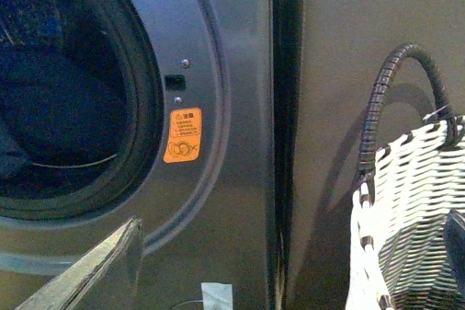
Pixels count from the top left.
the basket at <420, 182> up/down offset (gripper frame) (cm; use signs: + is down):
14
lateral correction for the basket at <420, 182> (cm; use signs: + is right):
15
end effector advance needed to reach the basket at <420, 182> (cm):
20
